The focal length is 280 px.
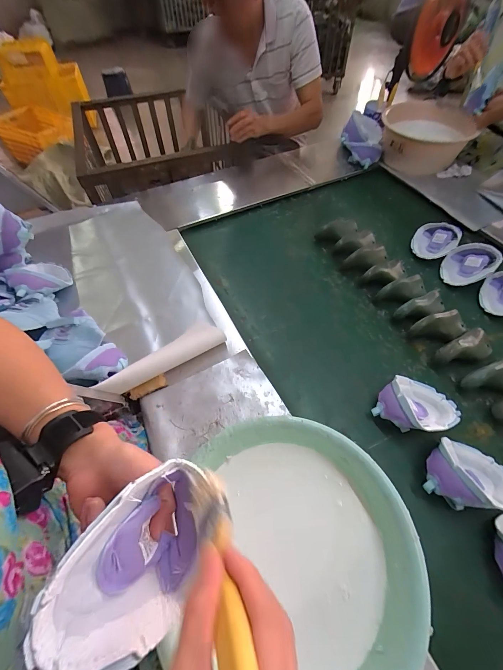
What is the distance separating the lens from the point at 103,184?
91.8 centimetres

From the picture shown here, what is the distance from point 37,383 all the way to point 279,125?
111.4 cm

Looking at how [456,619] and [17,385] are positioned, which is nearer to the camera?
[17,385]

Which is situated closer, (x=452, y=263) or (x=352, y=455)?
(x=352, y=455)

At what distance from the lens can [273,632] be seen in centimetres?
14.7

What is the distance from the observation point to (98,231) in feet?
2.692

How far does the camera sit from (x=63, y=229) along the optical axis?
816mm

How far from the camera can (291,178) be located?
1007 mm

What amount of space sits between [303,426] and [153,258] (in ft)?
1.914

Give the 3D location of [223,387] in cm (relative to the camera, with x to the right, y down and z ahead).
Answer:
(-5.6, 10.5, 57.4)

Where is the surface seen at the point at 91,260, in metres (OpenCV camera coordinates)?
(-0.425, -0.199, 0.757)

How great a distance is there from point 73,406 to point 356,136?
4.167 ft

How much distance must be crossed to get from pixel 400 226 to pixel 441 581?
3.251 ft

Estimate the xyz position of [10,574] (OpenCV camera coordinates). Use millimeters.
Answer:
(-157, 156, 186)

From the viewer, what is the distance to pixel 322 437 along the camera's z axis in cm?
41.1

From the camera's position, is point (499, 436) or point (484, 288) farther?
point (484, 288)

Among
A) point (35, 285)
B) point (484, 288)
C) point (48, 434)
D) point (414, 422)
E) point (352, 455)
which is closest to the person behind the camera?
point (48, 434)

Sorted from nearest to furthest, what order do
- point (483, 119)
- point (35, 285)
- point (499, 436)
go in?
point (499, 436) → point (35, 285) → point (483, 119)

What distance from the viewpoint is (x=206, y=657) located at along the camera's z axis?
0.142m

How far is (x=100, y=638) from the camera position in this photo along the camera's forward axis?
0.613 ft

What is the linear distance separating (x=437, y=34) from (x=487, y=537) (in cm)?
183.6

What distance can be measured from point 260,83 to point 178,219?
622 mm

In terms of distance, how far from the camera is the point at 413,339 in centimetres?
64.8
